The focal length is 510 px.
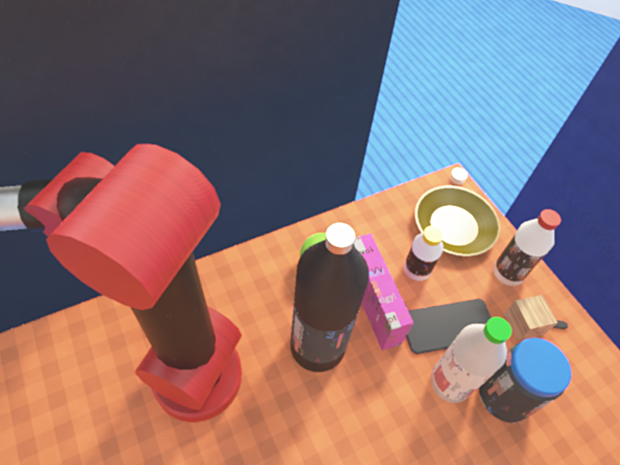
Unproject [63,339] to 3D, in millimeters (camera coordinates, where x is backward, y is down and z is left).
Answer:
(-780, 162, 372)

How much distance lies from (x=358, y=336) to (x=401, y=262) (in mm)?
164

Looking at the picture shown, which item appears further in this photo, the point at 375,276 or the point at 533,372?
the point at 375,276

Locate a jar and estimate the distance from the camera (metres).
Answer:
[526, 381], 0.647 metres

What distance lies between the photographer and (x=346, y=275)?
56.8cm

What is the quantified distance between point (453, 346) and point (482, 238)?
305 millimetres

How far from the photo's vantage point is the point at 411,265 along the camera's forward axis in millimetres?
854

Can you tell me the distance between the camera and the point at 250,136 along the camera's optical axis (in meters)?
1.161

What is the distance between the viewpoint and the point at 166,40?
87.6 centimetres

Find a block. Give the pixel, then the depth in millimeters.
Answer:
(530, 317), 794 millimeters

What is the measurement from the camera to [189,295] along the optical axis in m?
0.504

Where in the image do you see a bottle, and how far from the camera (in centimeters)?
[327, 299], 58.0 centimeters

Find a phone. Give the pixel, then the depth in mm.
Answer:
(444, 324), 824 mm

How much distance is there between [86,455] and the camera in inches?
27.31

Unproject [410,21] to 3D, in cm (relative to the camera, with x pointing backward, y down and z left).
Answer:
(-247.4, -104.7, -50.2)

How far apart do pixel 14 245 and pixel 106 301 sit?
417mm

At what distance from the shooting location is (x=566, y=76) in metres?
2.313

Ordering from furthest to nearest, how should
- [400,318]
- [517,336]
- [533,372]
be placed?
[517,336] > [400,318] > [533,372]

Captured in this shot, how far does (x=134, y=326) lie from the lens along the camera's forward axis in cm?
79.8

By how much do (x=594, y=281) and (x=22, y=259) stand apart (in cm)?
134.5

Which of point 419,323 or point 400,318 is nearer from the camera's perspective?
point 400,318
